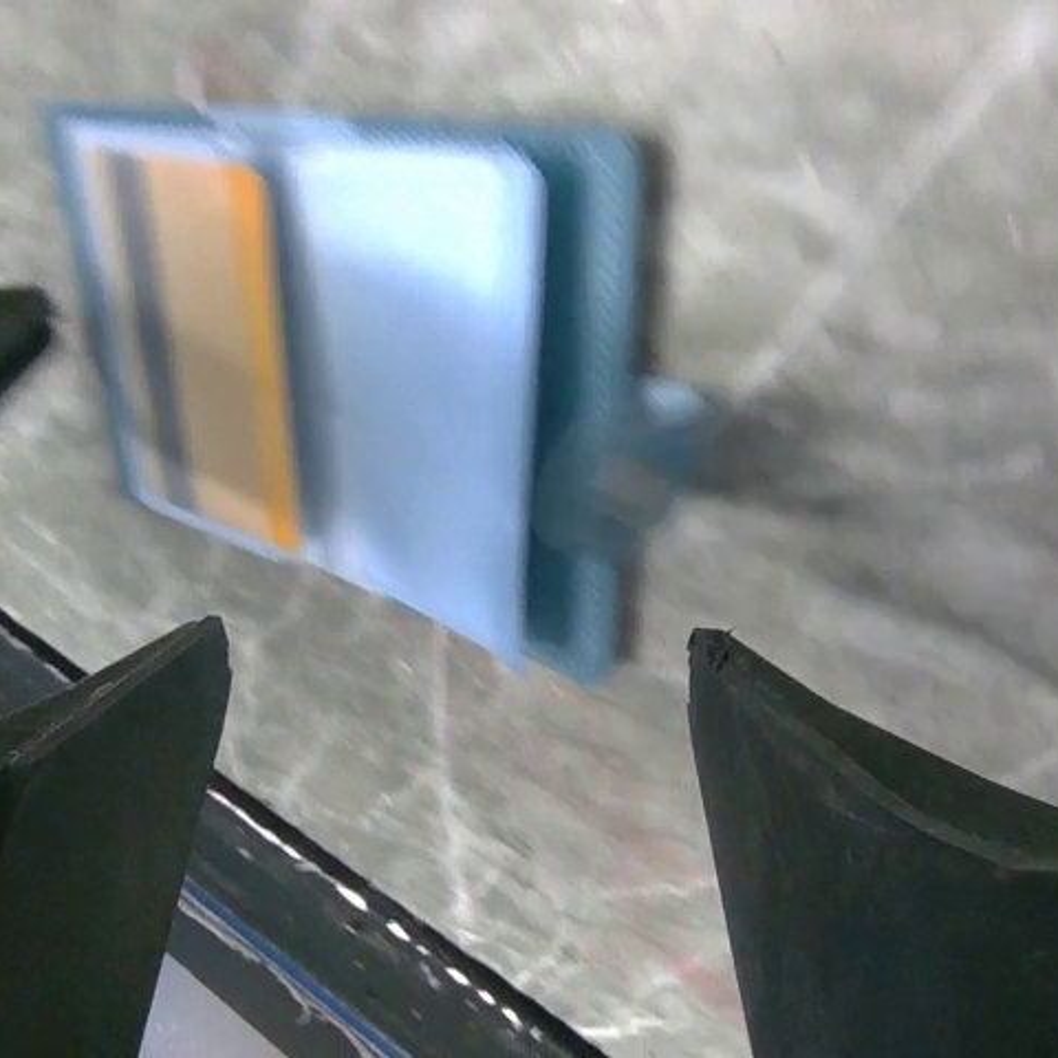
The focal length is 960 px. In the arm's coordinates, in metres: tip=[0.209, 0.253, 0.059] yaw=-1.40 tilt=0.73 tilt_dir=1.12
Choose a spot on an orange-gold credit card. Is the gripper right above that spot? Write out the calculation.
Orange-gold credit card: pixel (181, 221)
Going straight down, the gripper lands at: (589, 544)
Gap right in the picture ≈ -0.097 m
Gap up in the picture ≈ 0.050 m
Picture right, in the arm's axes = (cos(yaw), sin(yaw)) = (cos(-1.40), sin(-1.40)) = (0.170, -0.985)
Picture up, in the arm's axes = (-sin(yaw), cos(yaw)) = (0.985, 0.170)
Move = gap right · picture right + gap up · picture up = -0.097 · (0.170, -0.985) + 0.050 · (0.985, 0.170) = (0.033, 0.104) m
Goal = tip + move = (0.209, 0.253) + (0.033, 0.104) = (0.242, 0.357) m
Length of the move = √(0.033² + 0.104²) = 0.109 m
Lined up (within 0.02 m)? 0.109 ≥ 0.02, so no
